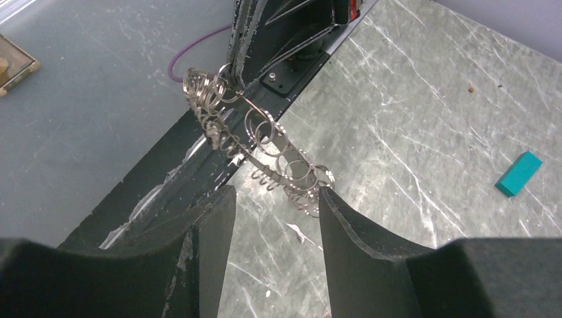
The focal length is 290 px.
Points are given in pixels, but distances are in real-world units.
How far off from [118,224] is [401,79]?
0.482 metres

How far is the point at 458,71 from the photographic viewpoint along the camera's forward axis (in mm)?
489

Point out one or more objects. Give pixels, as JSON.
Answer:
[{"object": "keyring", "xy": [258, 142]}]

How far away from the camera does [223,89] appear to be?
168 millimetres

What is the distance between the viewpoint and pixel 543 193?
16.34 inches

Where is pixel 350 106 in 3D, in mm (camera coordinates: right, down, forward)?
(102, -82, 460)

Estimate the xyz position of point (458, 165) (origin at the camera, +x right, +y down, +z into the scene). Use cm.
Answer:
(25.7, 1.2, 42.7)

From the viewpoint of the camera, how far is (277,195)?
40.4cm

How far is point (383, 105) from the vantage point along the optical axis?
1.517 feet

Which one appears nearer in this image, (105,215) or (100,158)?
(105,215)

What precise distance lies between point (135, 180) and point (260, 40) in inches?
12.86

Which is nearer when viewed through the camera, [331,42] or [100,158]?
[100,158]

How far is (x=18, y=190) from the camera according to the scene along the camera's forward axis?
0.394 meters

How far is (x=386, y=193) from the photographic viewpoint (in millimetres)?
410

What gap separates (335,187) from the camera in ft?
1.346

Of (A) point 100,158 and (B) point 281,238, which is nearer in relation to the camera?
(B) point 281,238

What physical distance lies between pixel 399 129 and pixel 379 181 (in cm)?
9.5

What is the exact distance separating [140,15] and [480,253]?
2.032ft
